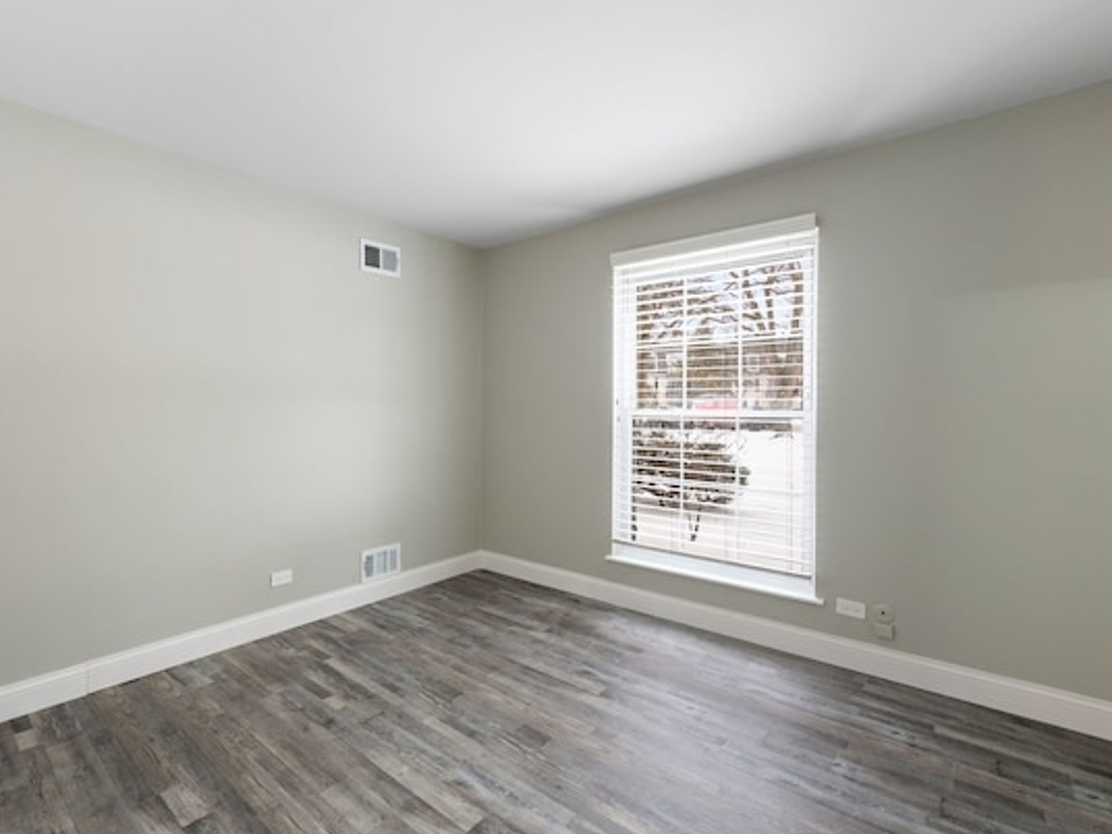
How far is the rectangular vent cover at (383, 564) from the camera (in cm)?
373.6
